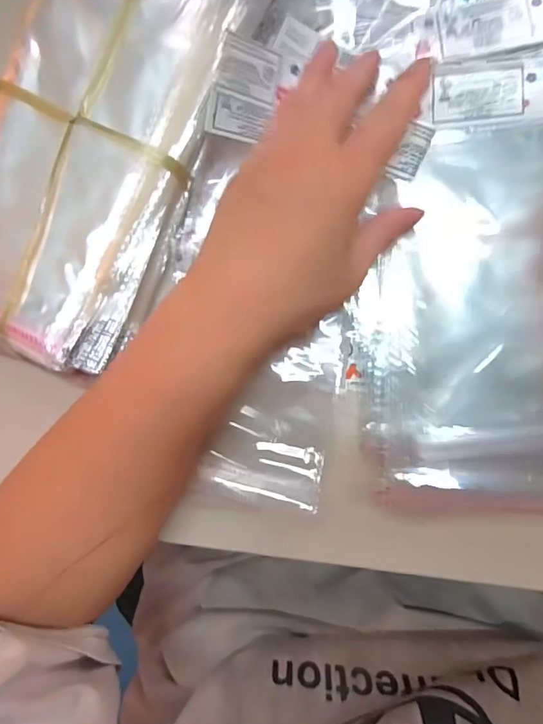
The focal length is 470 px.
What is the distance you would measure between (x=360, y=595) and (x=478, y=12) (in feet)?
1.202

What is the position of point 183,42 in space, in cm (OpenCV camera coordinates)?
(-4.8, -16.6, 24.6)

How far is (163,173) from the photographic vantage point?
9.98 inches

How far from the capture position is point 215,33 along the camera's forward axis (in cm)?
24.6

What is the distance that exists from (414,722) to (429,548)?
0.269 ft

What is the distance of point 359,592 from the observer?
0.350 meters

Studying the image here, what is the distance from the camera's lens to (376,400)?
275 millimetres

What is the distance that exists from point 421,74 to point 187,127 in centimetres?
11.7

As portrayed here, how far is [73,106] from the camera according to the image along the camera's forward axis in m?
0.249

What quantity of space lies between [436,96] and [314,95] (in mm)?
75

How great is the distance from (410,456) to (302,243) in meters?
0.137

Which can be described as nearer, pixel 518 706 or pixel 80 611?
pixel 80 611

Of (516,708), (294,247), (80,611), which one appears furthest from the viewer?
(516,708)

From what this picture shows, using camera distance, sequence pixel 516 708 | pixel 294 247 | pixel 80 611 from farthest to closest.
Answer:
pixel 516 708 → pixel 80 611 → pixel 294 247

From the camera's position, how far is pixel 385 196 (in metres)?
0.272

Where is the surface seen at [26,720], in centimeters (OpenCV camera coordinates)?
(-10.8, 15.7, 19.1)

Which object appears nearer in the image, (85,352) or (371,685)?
(85,352)

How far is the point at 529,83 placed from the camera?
0.876 ft

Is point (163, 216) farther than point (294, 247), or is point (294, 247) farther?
point (163, 216)

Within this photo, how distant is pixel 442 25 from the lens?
27.1 centimetres

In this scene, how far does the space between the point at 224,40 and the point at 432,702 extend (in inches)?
14.01

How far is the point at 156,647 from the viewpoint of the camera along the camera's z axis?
0.371 m

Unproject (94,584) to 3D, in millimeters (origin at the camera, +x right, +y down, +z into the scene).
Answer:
(-94, 116, 235)
